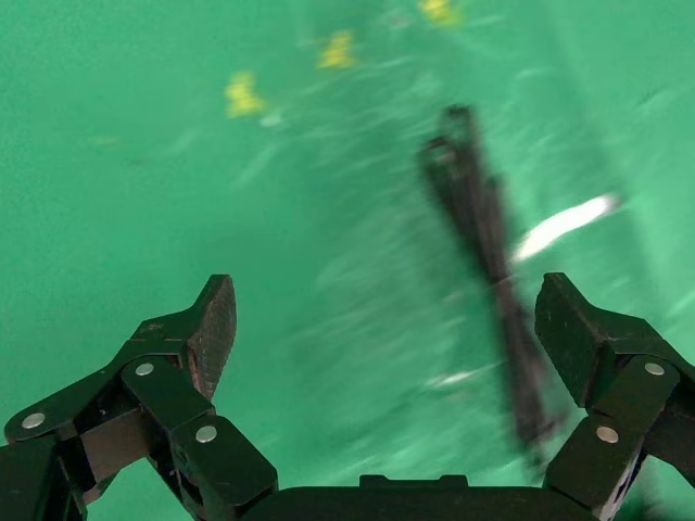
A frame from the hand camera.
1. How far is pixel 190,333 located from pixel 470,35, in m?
Roughly 0.171 m
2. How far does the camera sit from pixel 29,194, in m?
Roughly 0.201 m
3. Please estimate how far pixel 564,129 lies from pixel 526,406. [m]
Roughly 0.120 m
